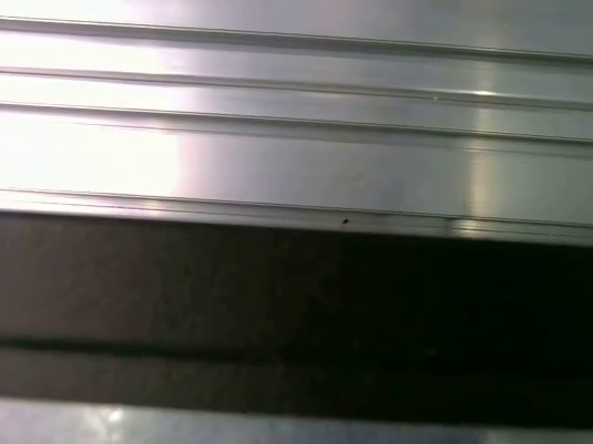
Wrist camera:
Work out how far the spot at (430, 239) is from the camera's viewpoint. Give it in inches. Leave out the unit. 7.9
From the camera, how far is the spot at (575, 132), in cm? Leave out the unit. 19.7
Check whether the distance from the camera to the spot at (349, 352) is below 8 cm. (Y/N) N.
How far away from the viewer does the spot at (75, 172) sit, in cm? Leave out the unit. 20.8
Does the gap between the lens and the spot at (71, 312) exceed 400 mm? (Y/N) N.
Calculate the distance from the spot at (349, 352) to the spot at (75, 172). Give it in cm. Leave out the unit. 15.1
